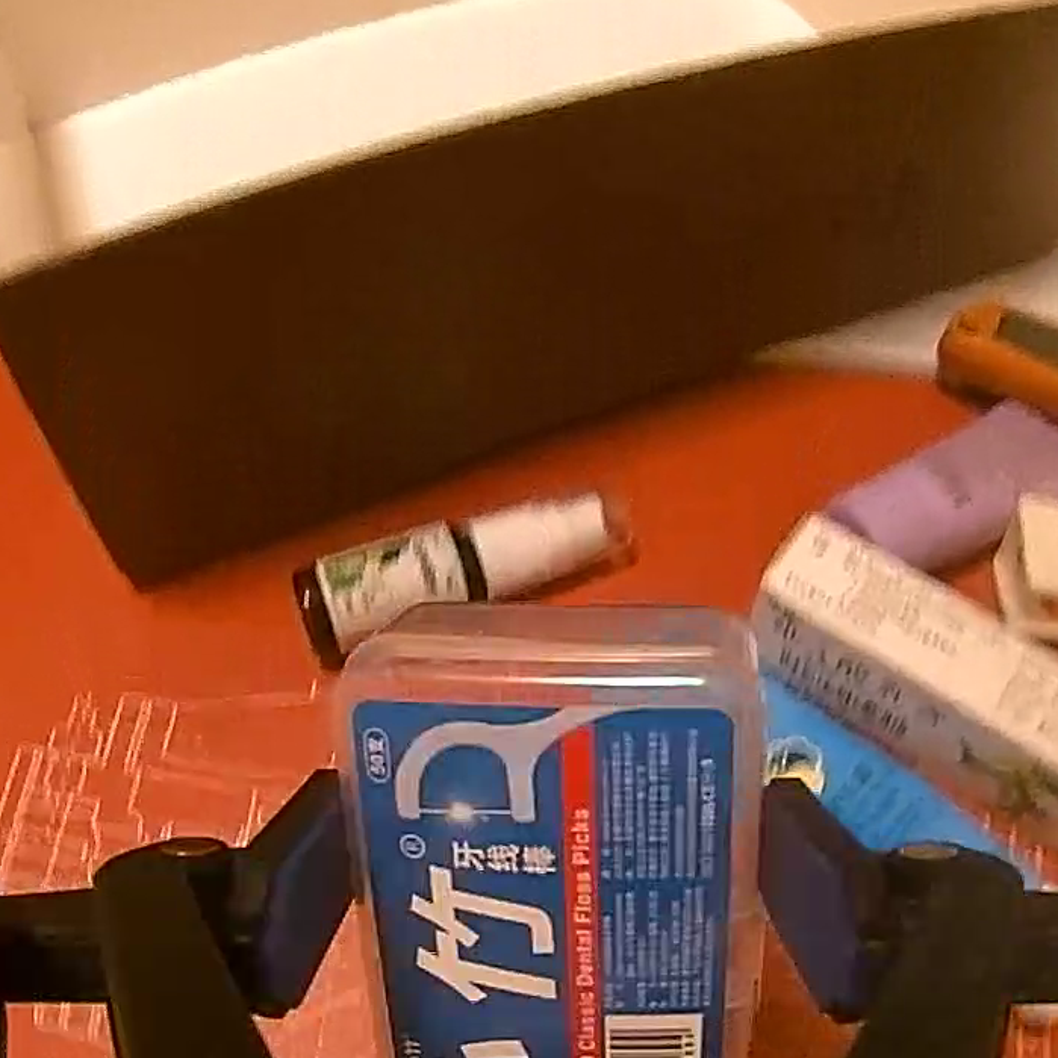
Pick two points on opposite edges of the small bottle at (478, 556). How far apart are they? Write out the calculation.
Physical size ≈ 8.7 cm
Opposite edges: (303, 623), (610, 507)
Size in the image = √((610 - 303)² + (623 - 507)²) = 328 px
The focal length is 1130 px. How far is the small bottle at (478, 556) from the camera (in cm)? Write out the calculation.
Depth = focal length × physical size / size in the image = 1130 × 8.7 / 328 = 30.0 cm
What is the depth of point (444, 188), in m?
0.24
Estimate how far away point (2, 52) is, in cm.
38.4
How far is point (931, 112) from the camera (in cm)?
29.1
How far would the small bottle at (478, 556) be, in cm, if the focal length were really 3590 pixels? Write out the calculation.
Depth = focal length × physical size / size in the image = 3590 × 8.7 / 328 = 95.2 cm
